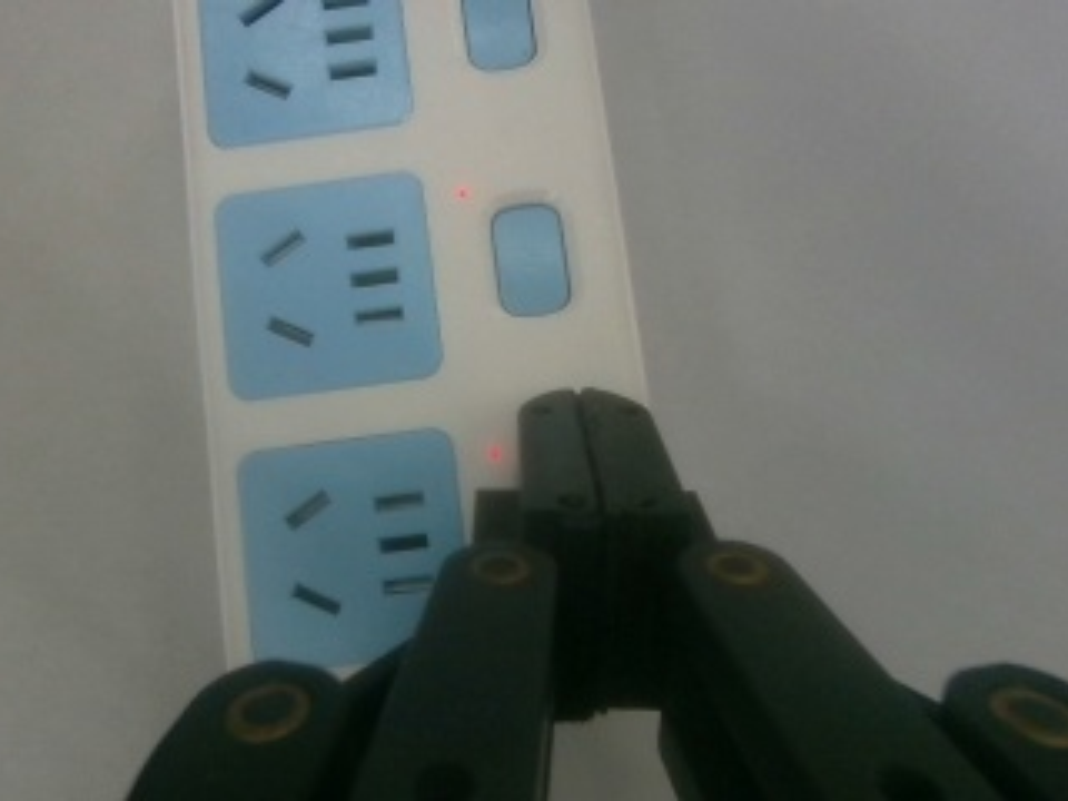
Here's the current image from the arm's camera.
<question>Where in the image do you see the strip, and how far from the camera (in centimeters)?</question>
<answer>x=322, y=285, 11.6 centimetres</answer>
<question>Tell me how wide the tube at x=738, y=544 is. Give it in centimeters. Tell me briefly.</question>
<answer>This photo doesn't show any tube.</answer>
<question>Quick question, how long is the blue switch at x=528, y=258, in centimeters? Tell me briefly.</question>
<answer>It's 1.9 centimetres long.</answer>
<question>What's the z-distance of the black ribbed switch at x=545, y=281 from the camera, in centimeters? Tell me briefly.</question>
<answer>I can't answer that: there isn't a black ribbed switch in the photo.</answer>
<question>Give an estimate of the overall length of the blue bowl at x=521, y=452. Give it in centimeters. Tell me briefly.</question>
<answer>This photo doesn't show any blue bowl.</answer>
